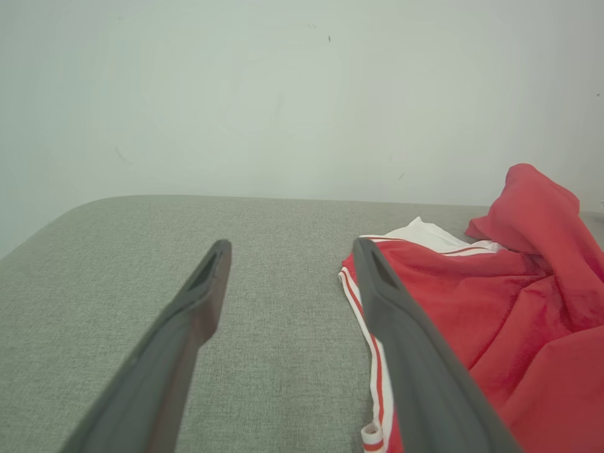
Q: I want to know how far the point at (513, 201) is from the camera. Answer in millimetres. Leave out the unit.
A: 338
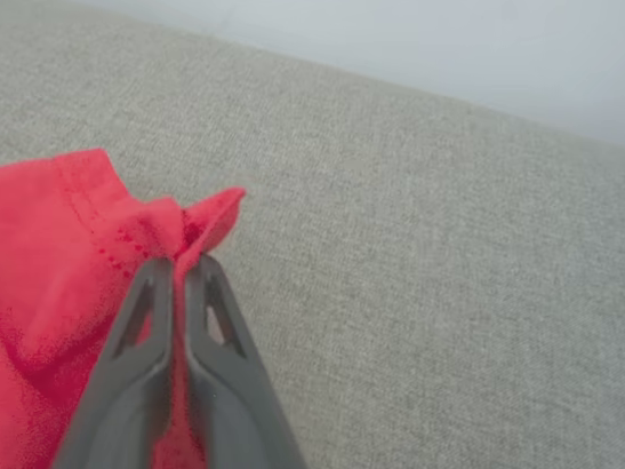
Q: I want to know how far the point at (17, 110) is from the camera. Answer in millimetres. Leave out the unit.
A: 226
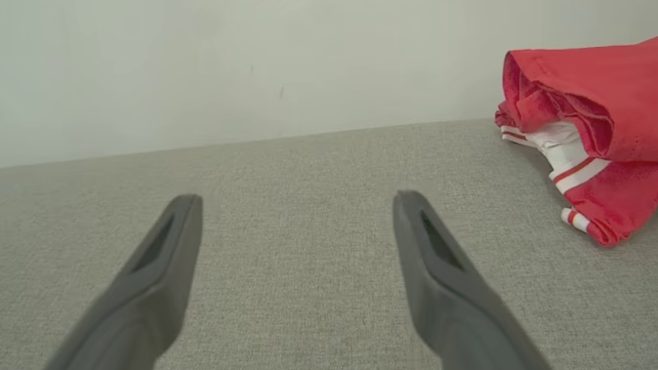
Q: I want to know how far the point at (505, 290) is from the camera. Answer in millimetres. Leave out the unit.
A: 258
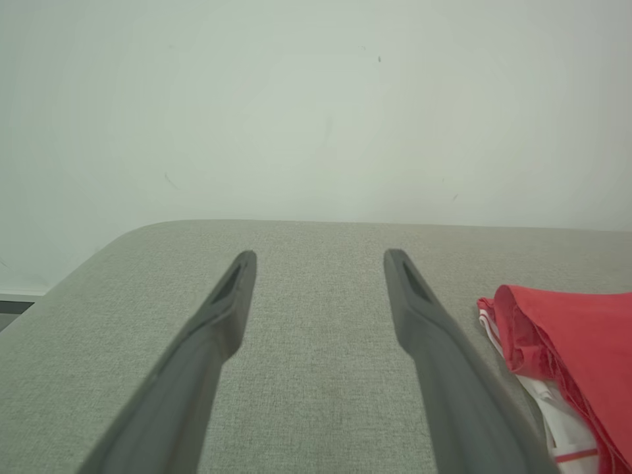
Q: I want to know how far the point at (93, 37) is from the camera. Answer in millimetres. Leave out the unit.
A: 555
